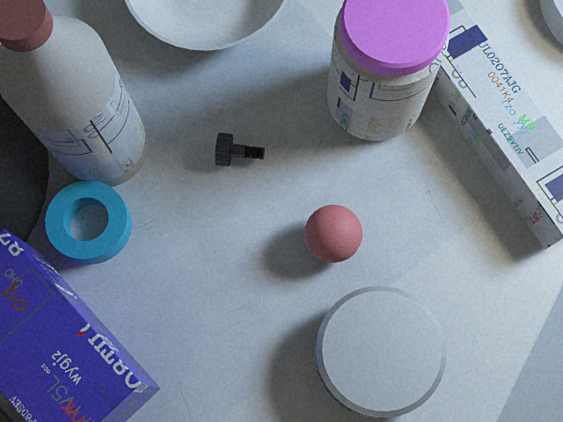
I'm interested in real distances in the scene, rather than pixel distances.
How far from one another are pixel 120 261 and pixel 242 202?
0.10 meters

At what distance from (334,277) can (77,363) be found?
0.19 m

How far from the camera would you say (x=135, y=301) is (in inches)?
20.95

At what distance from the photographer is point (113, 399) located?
444 mm

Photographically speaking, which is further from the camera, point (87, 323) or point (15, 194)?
point (15, 194)

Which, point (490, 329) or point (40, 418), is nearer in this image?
point (40, 418)

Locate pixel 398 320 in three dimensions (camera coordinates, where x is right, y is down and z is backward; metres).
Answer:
(0.077, 0.071, -0.492)

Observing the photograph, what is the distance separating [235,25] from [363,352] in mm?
271

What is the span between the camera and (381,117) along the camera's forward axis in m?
0.51

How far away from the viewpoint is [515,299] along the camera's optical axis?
1.742ft

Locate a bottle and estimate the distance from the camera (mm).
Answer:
[69, 93], 420 mm

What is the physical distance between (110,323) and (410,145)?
0.830 feet

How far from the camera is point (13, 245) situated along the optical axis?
1.540 feet

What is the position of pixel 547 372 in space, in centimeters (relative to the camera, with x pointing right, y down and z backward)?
(42.5, 25.8, -120.4)

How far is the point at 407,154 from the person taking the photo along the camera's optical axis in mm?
560

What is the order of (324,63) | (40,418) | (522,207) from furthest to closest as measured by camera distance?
(324,63)
(522,207)
(40,418)

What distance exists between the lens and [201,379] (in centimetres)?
51.7

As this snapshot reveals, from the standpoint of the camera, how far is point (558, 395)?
1.20m
